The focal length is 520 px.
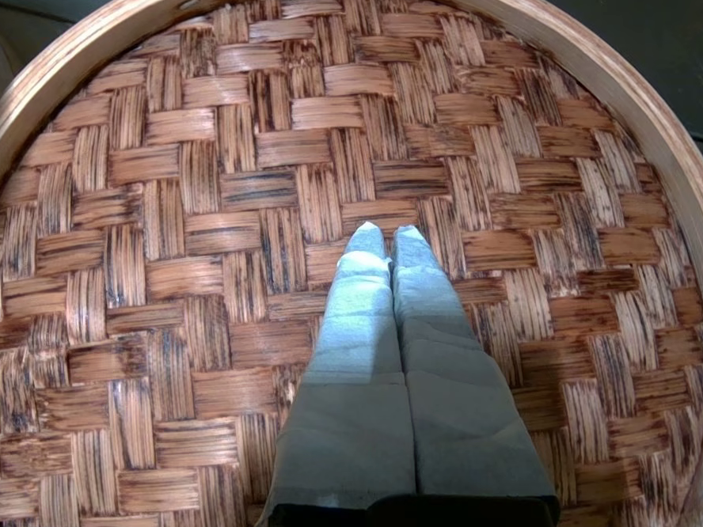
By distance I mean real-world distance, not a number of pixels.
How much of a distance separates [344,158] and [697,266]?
0.13 metres

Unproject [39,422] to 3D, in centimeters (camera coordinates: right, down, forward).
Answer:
(-9.8, 5.0, 15.9)

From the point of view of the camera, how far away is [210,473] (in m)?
0.15

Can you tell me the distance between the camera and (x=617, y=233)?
0.18 metres

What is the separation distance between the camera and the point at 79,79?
0.19m

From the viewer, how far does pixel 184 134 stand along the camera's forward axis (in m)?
0.18

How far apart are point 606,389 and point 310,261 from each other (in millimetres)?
104

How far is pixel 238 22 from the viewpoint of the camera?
19.4 centimetres

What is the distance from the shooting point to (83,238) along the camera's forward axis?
0.17 m

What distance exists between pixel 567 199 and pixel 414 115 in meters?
0.06

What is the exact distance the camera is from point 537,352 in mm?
166

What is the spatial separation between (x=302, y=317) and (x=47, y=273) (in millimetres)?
86

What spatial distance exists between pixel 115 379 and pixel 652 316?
0.18 m

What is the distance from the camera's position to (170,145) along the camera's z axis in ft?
0.58

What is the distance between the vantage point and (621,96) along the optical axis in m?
0.19

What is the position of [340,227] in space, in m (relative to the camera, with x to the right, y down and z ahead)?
(-0.004, -0.012, 0.169)

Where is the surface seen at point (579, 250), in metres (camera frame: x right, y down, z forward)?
(0.078, -0.004, 0.177)

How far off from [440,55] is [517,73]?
3.1 centimetres
